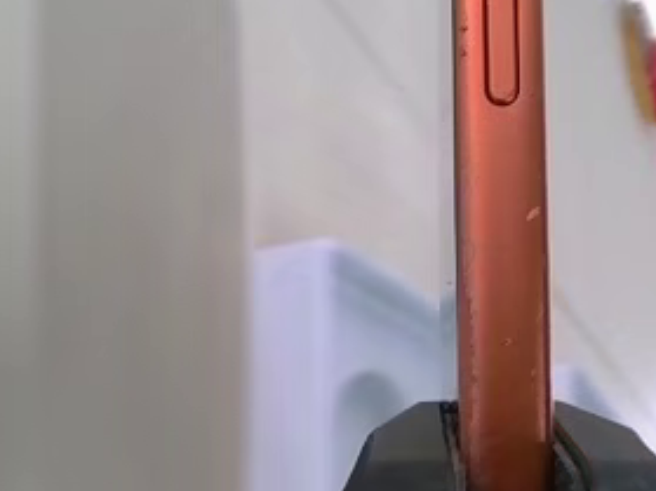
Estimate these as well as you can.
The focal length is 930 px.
> How far off is point x=558, y=459 from whoever took this picture? Report lengths in cm.
7.7
> Depth difference? point x=212, y=113 vs. point x=530, y=351. Report lengths in cm.
14.9
> Please report the distance between the lens and point x=485, y=308. Report lengths in cm.
8.1
> When you look at this picture and think about how far things are from the camera, which would you say is nearer, point x=351, y=66 or point x=565, y=473?
point x=565, y=473
> How long would a straight line from point x=525, y=355 to point x=212, y=113 be? Report lengths in cm.
16.1
> If I'm looking through this camera, how far away is point x=525, y=355? Report lengths in cm.
8.0
